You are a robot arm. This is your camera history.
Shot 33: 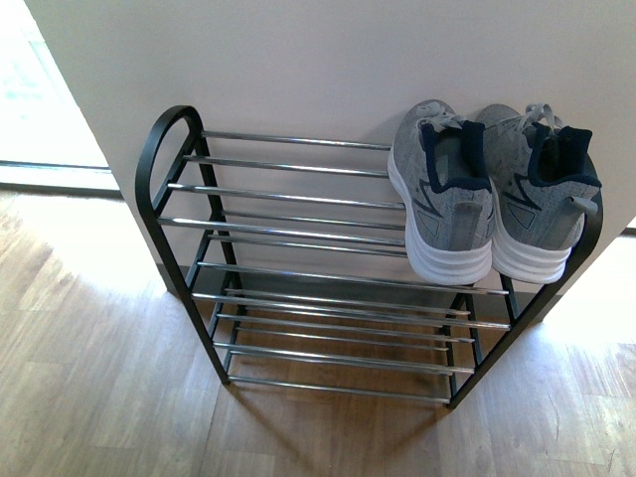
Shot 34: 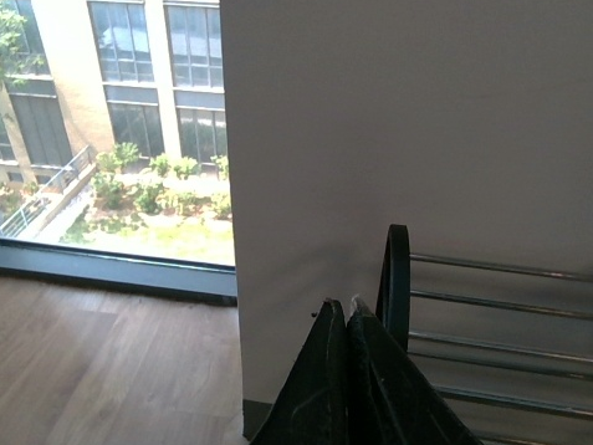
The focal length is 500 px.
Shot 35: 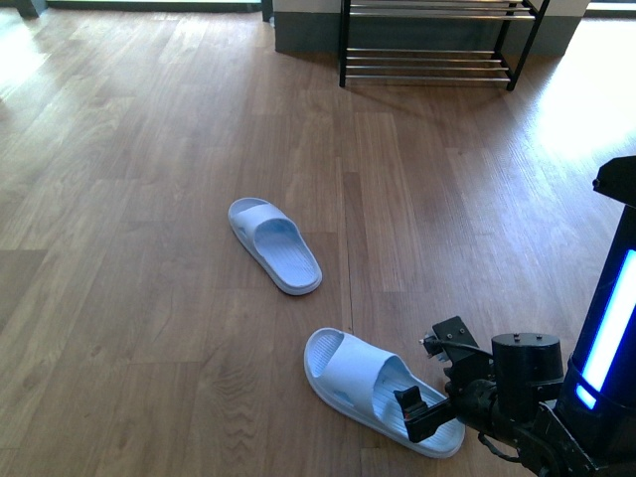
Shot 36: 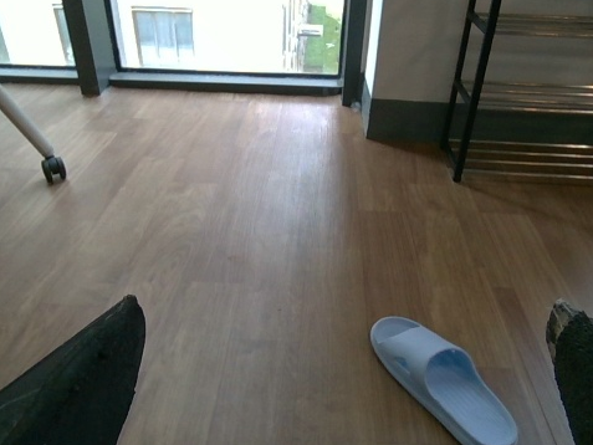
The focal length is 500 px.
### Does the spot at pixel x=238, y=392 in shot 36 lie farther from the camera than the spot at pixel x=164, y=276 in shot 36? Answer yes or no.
No.

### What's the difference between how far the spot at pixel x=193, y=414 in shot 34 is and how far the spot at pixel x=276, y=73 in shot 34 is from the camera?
49.3 cm.

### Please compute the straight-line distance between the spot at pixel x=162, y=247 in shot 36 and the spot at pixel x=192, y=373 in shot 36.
30.6 cm.

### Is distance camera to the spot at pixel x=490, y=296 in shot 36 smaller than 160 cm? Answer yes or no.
Yes.

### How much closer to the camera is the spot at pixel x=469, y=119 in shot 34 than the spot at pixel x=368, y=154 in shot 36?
81.9 cm.

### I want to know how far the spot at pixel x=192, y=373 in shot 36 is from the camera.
69.9 cm.

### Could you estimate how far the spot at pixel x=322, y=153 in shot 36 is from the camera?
128.9 cm.

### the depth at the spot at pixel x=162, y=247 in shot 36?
93.5 cm.

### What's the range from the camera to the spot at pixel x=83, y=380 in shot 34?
103.8 cm.

